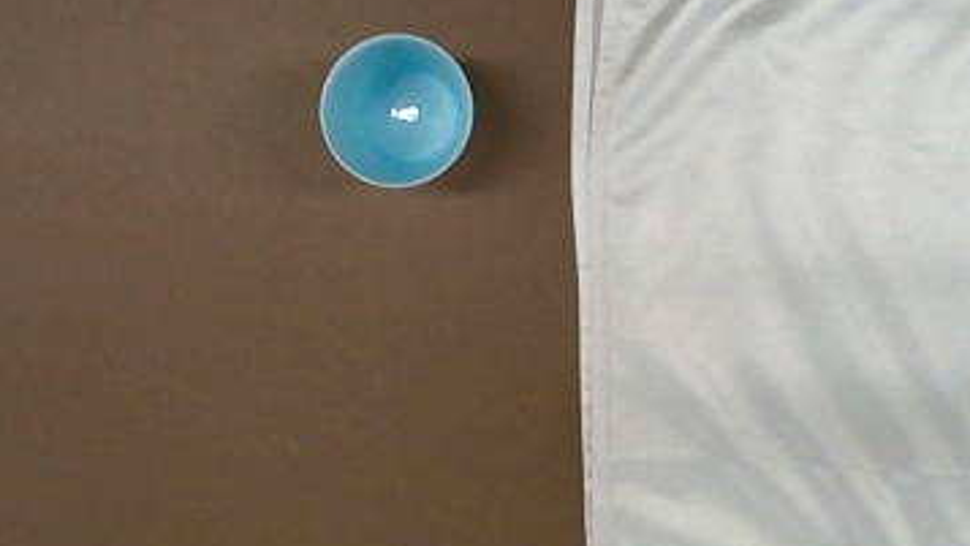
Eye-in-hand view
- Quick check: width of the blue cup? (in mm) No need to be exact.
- 79 millimetres
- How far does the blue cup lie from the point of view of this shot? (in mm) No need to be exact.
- 571 millimetres
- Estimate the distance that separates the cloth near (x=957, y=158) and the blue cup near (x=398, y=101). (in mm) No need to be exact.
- 318 millimetres
